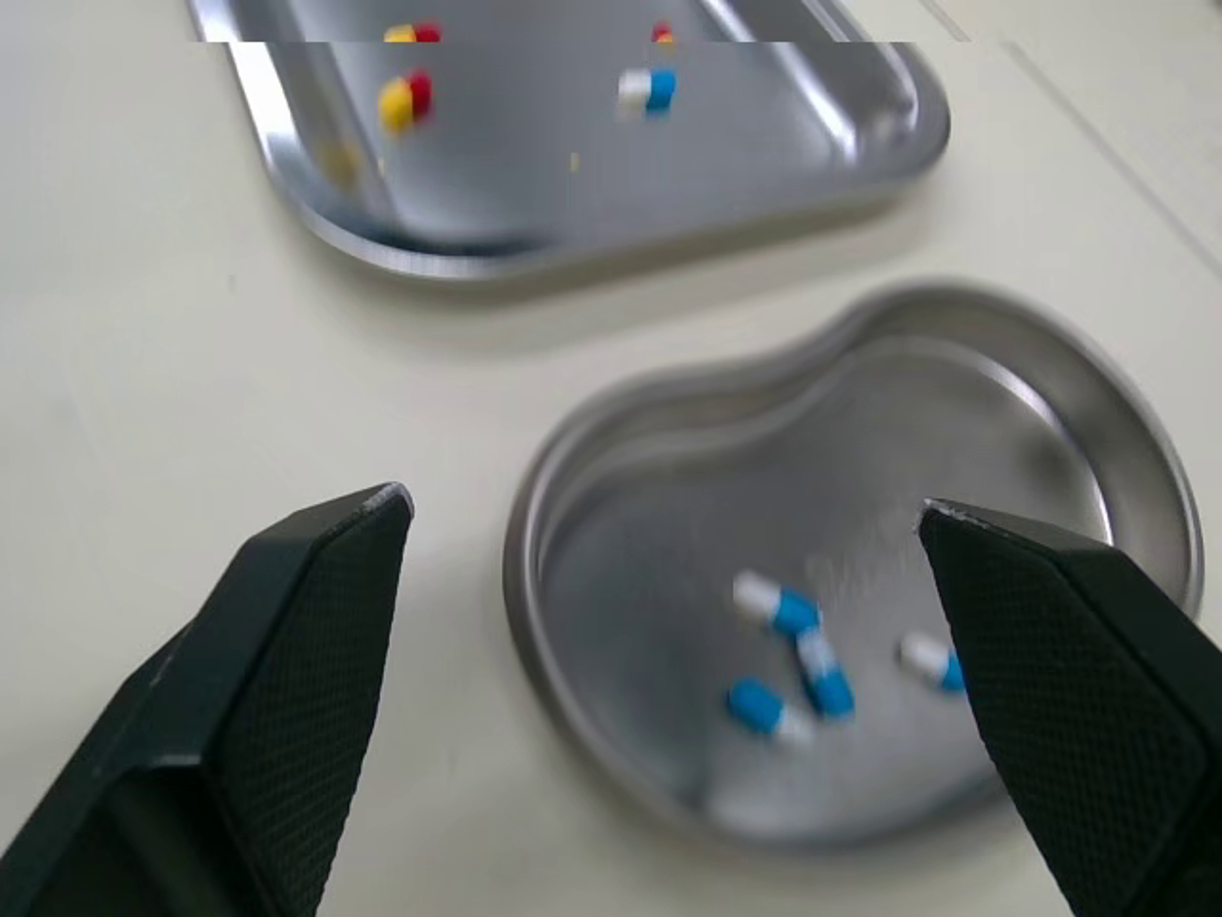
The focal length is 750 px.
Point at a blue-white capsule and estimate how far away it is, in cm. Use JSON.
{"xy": [753, 702], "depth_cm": 15.5}
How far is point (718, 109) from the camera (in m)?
0.253
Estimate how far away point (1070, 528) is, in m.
0.193
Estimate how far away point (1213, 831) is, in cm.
5.6
